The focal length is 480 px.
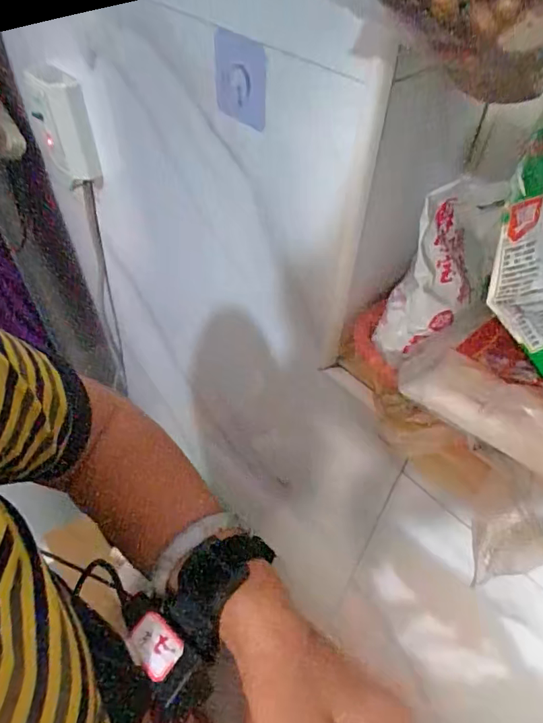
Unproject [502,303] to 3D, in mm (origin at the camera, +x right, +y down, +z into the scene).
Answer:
(157, -39, 326)

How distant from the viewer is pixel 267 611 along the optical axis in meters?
0.27

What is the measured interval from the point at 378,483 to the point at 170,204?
0.41 m

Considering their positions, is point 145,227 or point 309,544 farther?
point 309,544

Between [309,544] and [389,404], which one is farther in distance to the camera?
[309,544]

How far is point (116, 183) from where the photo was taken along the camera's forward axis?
25.19 inches

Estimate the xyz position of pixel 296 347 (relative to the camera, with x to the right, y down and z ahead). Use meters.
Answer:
(0.035, -0.020, 0.665)

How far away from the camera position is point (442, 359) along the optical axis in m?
0.35

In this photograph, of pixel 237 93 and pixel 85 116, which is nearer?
pixel 237 93

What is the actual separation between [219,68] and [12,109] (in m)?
0.50

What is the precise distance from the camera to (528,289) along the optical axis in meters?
0.32

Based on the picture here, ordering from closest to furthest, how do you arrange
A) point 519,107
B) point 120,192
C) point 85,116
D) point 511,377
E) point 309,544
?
point 511,377 < point 519,107 < point 85,116 < point 120,192 < point 309,544

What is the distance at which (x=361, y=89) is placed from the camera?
324 mm

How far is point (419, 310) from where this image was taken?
0.37m

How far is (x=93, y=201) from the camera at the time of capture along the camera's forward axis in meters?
0.71

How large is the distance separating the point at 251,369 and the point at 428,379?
16.46 inches

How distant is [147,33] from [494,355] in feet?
1.28

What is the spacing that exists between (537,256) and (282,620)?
0.899ft

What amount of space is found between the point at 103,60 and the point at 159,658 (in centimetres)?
54.4

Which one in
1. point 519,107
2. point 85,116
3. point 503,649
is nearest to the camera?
point 519,107

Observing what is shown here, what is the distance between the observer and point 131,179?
616mm

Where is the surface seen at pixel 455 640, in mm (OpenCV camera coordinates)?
(203, 308, 531)

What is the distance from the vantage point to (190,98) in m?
0.41
